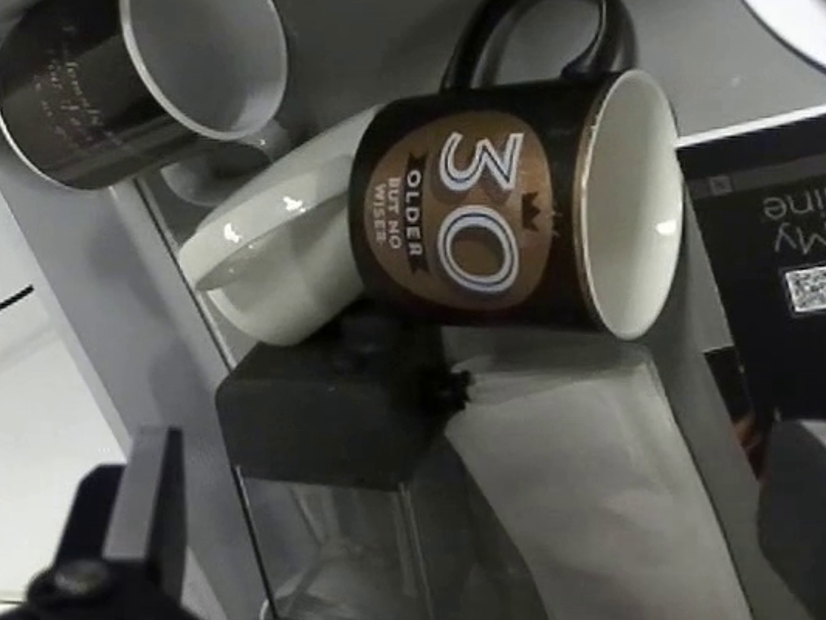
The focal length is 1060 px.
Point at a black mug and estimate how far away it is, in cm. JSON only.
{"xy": [513, 197], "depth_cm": 33.8}
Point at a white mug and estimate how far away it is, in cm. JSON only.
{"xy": [265, 254], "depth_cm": 43.6}
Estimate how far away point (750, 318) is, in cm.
39.5
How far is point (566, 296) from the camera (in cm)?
33.8
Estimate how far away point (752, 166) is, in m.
0.369
